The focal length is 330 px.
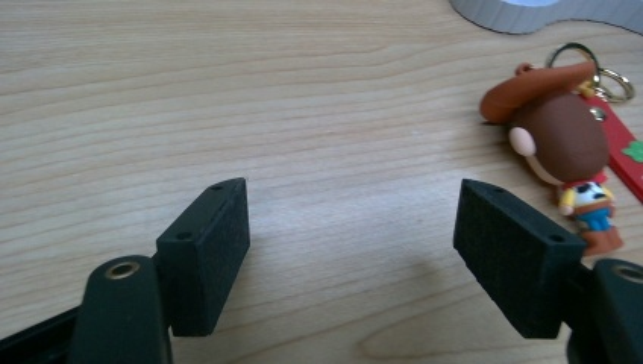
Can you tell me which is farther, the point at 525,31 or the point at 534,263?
the point at 525,31

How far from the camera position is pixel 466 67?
163 mm

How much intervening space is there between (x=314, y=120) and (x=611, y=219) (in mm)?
122

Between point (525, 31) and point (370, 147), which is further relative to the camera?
point (525, 31)

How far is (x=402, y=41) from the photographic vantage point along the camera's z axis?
0.555 feet

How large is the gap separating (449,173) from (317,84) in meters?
0.069

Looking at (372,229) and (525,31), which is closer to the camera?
(372,229)

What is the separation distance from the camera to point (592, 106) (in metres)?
0.147

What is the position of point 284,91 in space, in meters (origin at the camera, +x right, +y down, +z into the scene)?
(-0.016, -0.039, 0.144)

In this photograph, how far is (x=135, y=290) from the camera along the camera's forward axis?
0.056m

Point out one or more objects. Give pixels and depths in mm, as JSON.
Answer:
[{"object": "cowboy figure keychain", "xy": [566, 149], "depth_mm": 114}, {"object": "red strap keychain", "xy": [625, 152], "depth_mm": 137}]

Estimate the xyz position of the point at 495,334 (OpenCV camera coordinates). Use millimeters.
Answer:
(54, 47, 100)

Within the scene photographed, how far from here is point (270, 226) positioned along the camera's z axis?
0.111 metres

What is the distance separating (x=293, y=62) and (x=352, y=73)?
0.028 meters

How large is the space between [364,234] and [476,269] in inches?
1.53

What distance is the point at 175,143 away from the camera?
0.125 m

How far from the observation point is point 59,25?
151 millimetres

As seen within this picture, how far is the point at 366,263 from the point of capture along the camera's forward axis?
0.108 meters
